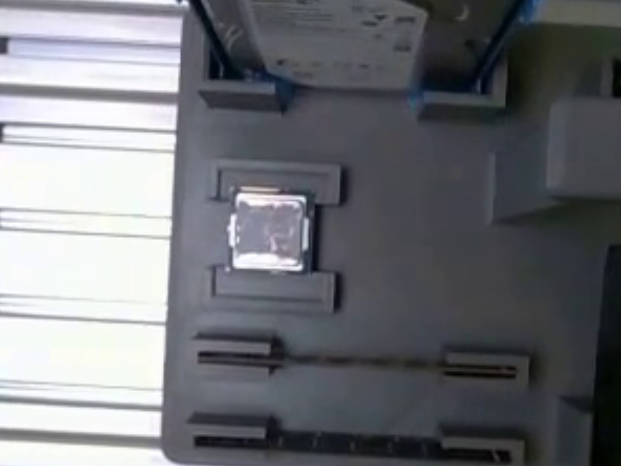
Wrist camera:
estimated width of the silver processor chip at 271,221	35 millimeters
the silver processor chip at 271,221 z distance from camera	359 millimeters
